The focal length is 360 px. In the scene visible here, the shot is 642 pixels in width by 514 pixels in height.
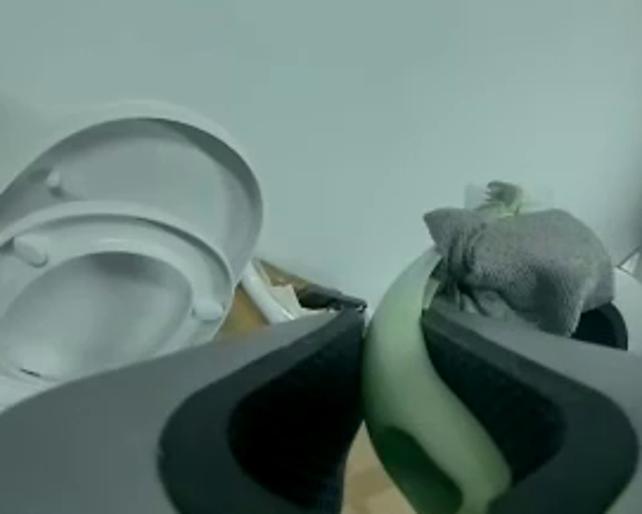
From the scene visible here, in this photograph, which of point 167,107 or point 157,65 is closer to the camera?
point 167,107

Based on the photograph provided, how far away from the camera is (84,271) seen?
497 millimetres

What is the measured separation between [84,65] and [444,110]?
0.755 m

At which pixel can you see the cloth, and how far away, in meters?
(522, 261), 0.147 meters

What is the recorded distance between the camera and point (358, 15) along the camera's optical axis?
53.8 cm

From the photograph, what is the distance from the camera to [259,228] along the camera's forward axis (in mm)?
546

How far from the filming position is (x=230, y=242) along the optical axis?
1.866ft

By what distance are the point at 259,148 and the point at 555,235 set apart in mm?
654

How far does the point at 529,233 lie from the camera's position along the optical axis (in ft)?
0.491

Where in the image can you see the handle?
[420,401]

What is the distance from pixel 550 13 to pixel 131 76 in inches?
36.99

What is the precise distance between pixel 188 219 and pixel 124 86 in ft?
0.880

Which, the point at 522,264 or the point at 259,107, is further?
the point at 259,107

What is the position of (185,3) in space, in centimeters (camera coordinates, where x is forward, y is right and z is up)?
(46.0, -23.1, 37.6)

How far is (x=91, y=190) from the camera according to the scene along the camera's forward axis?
16.63 inches

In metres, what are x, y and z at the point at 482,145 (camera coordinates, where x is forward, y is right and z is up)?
(0.913, 0.456, 0.299)

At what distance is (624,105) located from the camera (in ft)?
3.277

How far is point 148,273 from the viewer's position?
1.777 ft

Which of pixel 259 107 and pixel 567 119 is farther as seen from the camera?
pixel 567 119
